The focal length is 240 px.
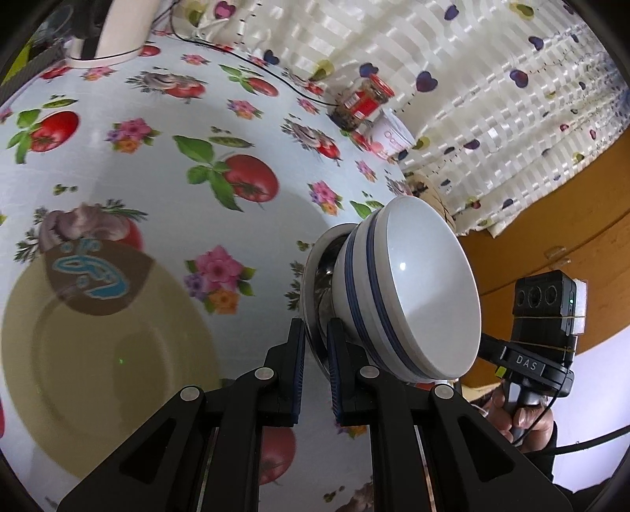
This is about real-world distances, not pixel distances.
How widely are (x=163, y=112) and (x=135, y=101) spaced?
0.046m

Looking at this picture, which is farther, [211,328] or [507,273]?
[507,273]

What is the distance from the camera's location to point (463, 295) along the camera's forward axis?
0.150m

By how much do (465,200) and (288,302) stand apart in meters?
0.963

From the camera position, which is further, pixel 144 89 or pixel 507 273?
pixel 507 273

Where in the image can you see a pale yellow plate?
(99, 354)

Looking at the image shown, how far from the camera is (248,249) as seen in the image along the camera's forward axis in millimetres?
205

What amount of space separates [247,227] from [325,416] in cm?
18.3

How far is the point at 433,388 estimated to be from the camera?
0.067 metres

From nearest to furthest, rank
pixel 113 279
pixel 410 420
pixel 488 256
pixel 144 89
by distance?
pixel 410 420 < pixel 113 279 < pixel 144 89 < pixel 488 256

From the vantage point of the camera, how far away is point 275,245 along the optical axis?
224mm

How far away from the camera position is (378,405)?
0.205ft

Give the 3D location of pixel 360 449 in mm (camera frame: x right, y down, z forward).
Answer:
(47, 183, 185)

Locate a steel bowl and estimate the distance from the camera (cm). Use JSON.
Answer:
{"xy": [316, 283], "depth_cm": 13.8}

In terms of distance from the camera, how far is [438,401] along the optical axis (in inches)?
2.35

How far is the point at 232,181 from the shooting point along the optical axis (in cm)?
22.2

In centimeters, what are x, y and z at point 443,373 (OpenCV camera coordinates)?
(6.4, 5.3, 9.7)

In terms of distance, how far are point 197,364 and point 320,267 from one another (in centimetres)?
9.3

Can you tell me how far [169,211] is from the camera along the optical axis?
169 mm
